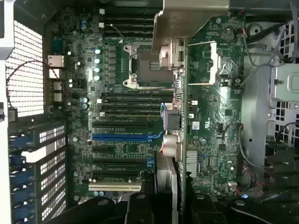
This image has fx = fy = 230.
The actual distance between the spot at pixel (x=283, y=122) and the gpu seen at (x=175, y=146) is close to 31.3 centimeters.
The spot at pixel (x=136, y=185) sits 37.1 centimeters from the camera.
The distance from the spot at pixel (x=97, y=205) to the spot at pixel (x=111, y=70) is 29.1 centimeters.
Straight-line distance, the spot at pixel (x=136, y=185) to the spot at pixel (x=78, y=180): 9.9 centimeters.
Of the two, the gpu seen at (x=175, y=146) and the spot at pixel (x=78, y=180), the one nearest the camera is the gpu seen at (x=175, y=146).
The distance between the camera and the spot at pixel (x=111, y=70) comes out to 36.7 centimeters.
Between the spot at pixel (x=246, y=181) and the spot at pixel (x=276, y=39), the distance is 24.2 centimeters.
